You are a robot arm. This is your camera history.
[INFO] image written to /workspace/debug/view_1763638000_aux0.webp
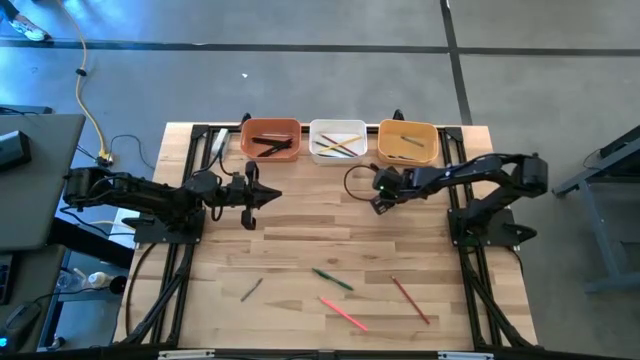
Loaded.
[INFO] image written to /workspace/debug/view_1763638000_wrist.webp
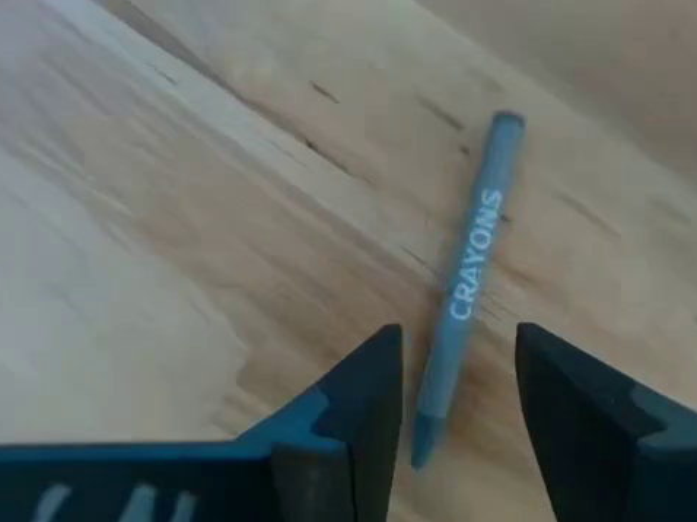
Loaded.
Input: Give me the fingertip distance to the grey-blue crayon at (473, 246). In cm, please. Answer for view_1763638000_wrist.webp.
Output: About 2.4 cm from the grey-blue crayon at (473, 246).
